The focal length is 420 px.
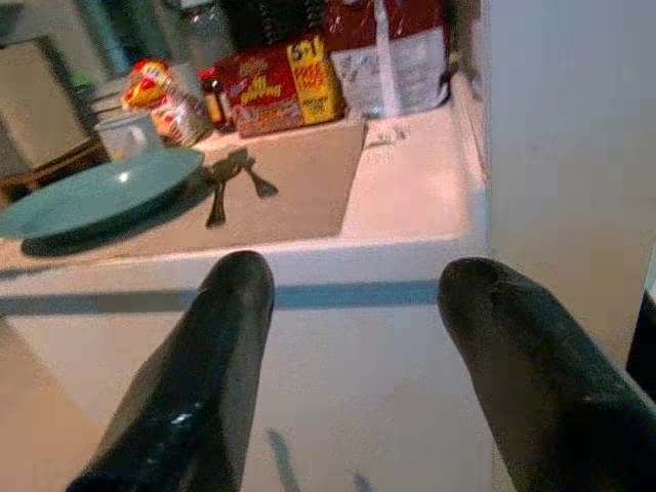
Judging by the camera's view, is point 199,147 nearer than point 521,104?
No

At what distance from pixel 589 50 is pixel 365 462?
0.422 m

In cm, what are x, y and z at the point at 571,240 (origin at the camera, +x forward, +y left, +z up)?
(24.9, -14.9, 0.1)

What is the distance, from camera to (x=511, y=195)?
0.242 m

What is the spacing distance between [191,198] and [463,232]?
0.298 metres

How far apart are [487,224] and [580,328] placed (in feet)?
0.649

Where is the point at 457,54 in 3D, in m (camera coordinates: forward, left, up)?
(0.528, -0.169, 0.240)

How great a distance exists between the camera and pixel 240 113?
0.653 metres

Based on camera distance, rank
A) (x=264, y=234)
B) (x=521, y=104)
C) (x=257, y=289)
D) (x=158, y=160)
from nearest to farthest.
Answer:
(x=257, y=289), (x=521, y=104), (x=264, y=234), (x=158, y=160)

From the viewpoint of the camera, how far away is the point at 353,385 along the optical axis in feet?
1.240

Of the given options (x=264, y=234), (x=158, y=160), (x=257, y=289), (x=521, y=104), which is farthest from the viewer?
(x=158, y=160)

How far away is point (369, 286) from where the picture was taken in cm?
30.9

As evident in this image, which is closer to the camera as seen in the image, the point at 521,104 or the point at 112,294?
the point at 521,104

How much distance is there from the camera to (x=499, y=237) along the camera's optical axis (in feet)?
0.849

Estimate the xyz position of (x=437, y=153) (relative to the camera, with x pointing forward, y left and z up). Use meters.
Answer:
(0.407, -0.109, 0.087)

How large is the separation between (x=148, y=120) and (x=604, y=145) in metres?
0.581

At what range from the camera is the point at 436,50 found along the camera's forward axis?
51.5 centimetres

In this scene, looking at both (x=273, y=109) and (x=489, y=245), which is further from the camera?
(x=273, y=109)

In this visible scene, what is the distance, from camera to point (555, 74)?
8.01 inches

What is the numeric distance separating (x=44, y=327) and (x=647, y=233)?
53.4 cm

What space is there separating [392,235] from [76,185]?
46.6 centimetres

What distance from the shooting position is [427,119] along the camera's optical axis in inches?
20.21

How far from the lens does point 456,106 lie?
0.472m
